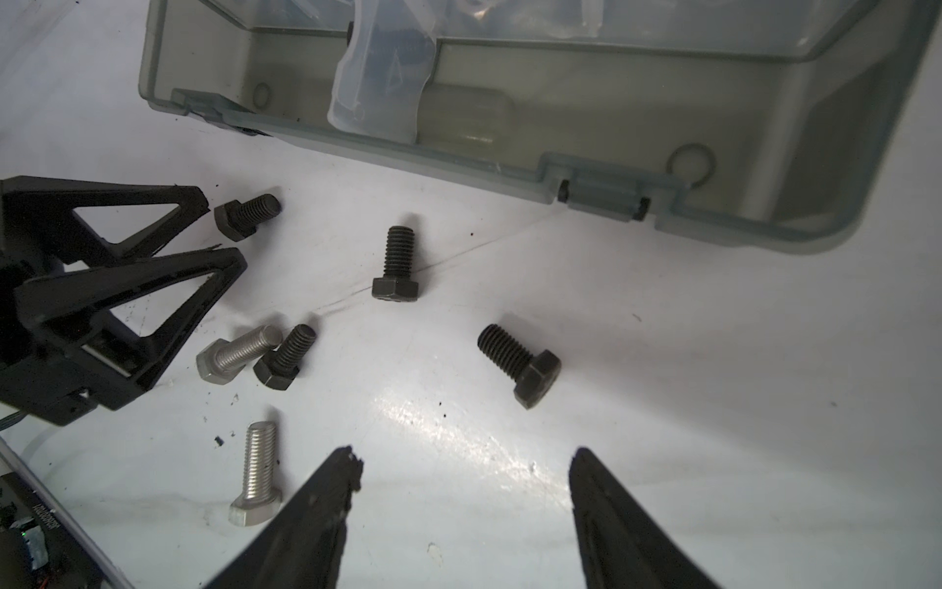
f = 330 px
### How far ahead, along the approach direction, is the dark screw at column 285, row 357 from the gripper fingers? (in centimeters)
8.7 cm

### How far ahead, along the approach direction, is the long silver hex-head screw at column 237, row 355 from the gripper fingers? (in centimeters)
9.9 cm

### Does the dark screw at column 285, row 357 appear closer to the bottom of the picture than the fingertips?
no

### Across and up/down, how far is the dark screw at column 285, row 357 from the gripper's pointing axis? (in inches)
3.8 in left and 1.3 in down

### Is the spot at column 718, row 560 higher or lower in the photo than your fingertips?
lower

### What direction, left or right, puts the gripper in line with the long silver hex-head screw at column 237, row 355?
left

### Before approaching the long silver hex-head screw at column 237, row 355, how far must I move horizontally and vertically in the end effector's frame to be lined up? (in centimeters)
13.2 cm left and 4.2 cm down

